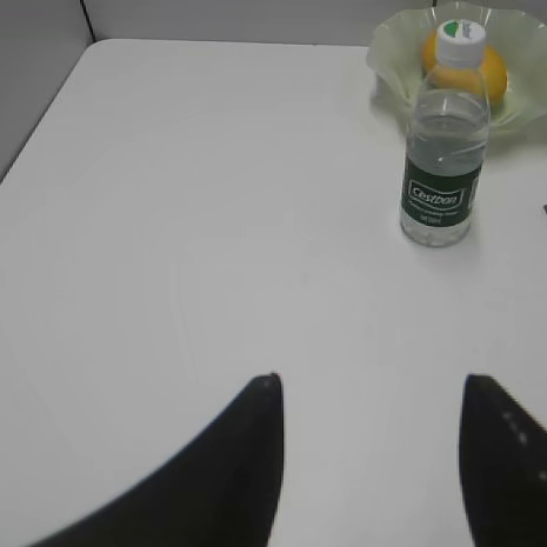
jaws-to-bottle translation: 5.8 centimetres to the right, 2.3 centimetres up and 30.2 centimetres forward
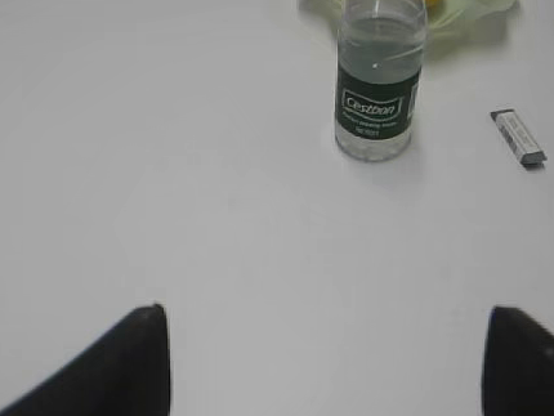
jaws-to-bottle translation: 4.1 centimetres to the right, 2.4 centimetres up and 30.7 centimetres forward
